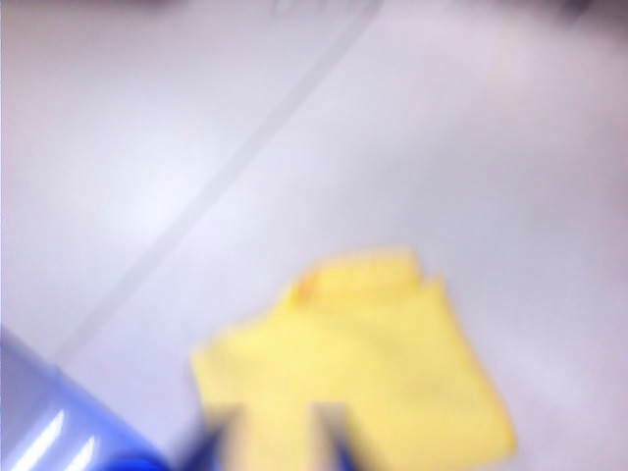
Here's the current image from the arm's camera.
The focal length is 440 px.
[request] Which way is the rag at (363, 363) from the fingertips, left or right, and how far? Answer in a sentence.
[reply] In the left-right direction, the rag at (363, 363) is displaced from the claw by 1.4 in to the right.
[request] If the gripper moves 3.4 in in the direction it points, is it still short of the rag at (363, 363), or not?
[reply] yes
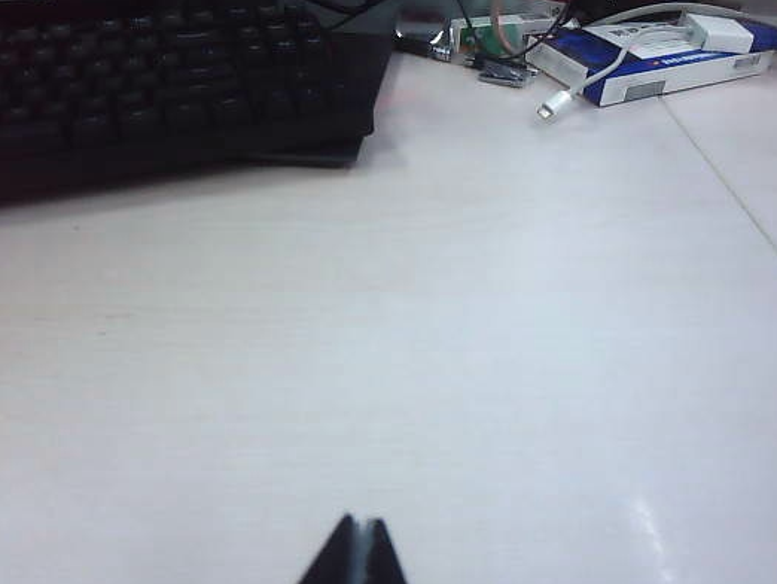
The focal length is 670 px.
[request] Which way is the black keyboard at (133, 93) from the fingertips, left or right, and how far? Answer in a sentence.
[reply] In the left-right direction, the black keyboard at (133, 93) is displaced from the claw by 6.2 in to the left.
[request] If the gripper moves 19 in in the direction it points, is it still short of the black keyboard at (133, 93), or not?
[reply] no
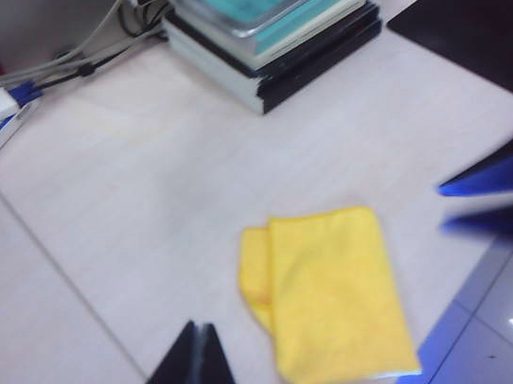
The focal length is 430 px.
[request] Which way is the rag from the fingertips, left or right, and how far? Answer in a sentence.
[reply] In the left-right direction, the rag is displaced from the claw by 3.7 in to the right.
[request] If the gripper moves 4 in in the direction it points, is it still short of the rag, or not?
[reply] yes
